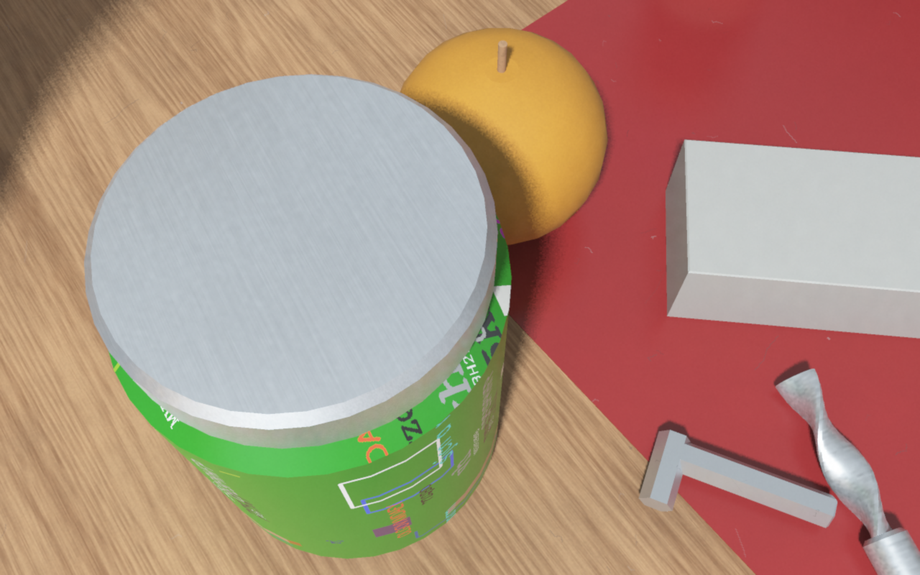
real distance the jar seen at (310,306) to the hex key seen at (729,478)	0.145 meters
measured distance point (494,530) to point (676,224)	0.111 meters
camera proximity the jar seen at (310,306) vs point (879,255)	the jar seen at (310,306)
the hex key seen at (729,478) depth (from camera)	0.238 meters
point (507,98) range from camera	0.235 meters
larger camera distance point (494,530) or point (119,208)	point (494,530)
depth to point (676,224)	0.268 meters
